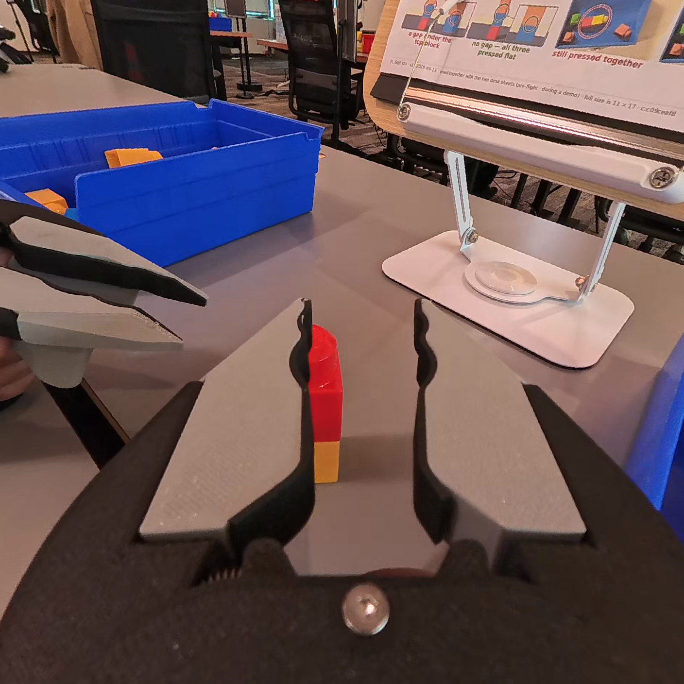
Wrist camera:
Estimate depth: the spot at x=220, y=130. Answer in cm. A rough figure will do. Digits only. 57
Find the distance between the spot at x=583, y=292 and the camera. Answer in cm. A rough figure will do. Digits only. 36
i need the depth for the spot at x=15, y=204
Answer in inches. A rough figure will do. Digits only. 9
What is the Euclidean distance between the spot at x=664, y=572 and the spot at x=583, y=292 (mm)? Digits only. 370
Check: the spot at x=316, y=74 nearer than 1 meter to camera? no
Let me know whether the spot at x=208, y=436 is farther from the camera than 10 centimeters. no
